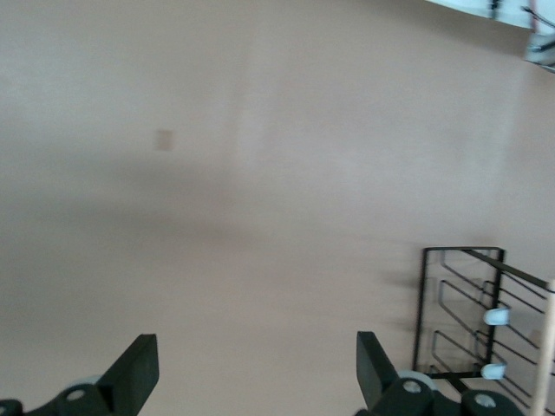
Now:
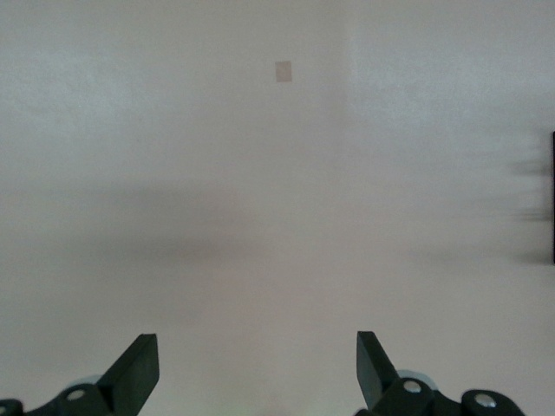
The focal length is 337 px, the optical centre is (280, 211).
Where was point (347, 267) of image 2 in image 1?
[205, 349]
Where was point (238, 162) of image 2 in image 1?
[102, 224]
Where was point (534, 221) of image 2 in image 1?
[397, 330]
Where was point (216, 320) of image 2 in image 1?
[53, 387]
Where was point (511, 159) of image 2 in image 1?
[382, 267]
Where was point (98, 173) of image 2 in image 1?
out of view
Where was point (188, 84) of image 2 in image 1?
[58, 133]
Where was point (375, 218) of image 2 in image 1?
[241, 304]
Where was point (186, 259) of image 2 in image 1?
[28, 316]
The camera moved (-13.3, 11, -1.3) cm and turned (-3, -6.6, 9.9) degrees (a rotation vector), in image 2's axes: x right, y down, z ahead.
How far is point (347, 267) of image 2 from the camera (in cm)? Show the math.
Same point in image 1: (205, 349)
Lens distortion: small
With the camera's turn undone = (205, 349) rotated by (3, 6.6, -9.9) degrees = (268, 334)
Disparity in x = 268 − 347 = -79 px
Pixels from centre = 268 − 280 = -12 px
Depth = (focal length × move right − pixels from centre × move ahead) / disparity = (337 × (-13.3) − (-12) × (-1.3)) / (-79) = (-4482.1 − 15.6) / (-79) = -4497.7 / (-79) = 56.9 cm
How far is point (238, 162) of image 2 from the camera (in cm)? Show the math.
Same point in image 1: (102, 224)
Lens distortion: small
With the camera's turn undone = (102, 224) rotated by (3, 6.6, -9.9) degrees = (152, 232)
Disparity in x = 152 − 238 = -86 px
Pixels from centre = 152 − 280 = -128 px
Depth = (focal length × move right − pixels from centre × move ahead) / disparity = (337 × (-13.3) − (-128) × (-1.3)) / (-86) = (-4482.1 − 166.4) / (-86) = -4648.5 / (-86) = 54.1 cm
